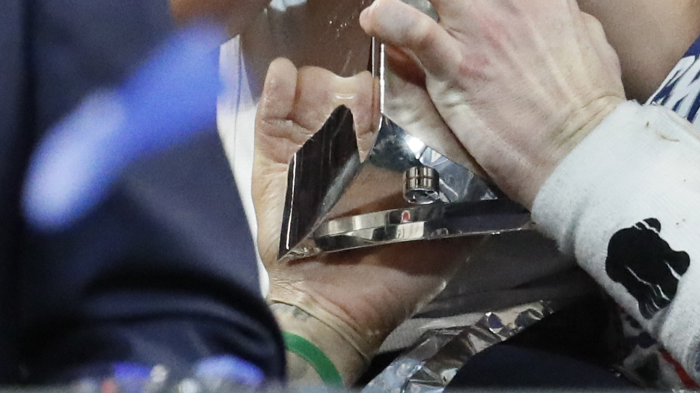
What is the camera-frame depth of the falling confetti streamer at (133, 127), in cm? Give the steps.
Opposite edges: (22, 204), (217, 61)
Actual span across the view ≈ 12.6 cm
Span in the image = √((217 - 22)² + (204 - 61)²) = 242 px
Focal length ≈ 8010 px
Depth = focal length · actual span / span in the image = 8010 · 12.6 / 242 = 417.0 cm
